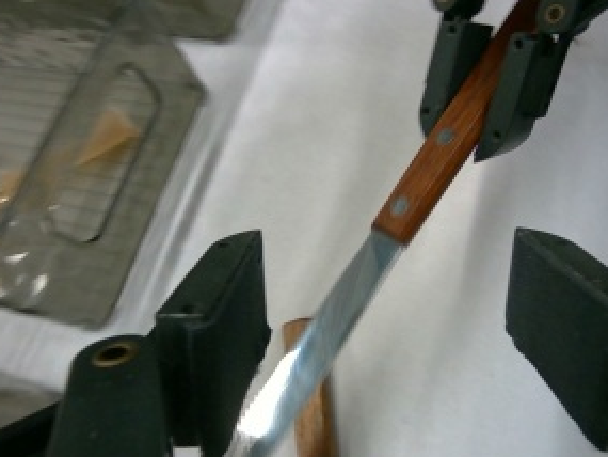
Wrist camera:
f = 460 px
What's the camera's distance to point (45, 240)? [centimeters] 19.6 cm.
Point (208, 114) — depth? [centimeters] 27.5 cm.
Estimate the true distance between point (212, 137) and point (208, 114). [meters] 0.017 m.
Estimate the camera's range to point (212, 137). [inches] 10.5 in.
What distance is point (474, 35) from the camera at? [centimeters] 14.6 cm.
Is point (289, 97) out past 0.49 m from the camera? No.
